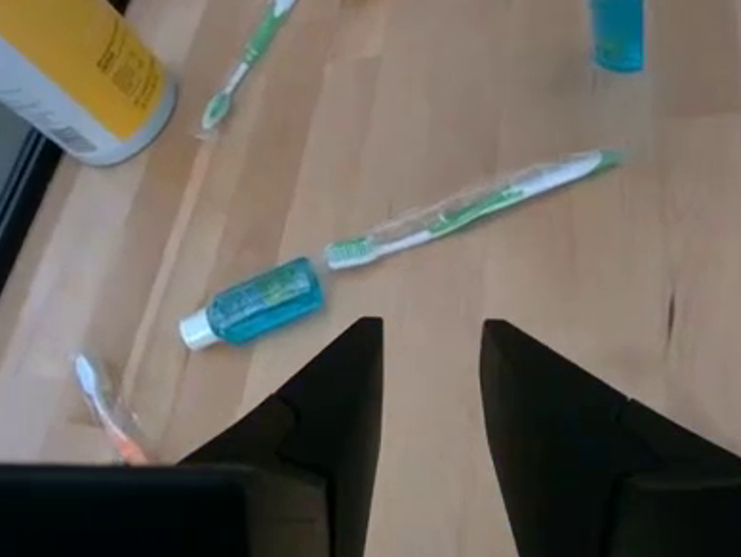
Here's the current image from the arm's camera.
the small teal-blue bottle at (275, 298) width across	3.3 cm.
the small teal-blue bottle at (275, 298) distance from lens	37.6 cm.
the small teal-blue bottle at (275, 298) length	9.4 cm.
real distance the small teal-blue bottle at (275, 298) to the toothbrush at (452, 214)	12.0 cm.
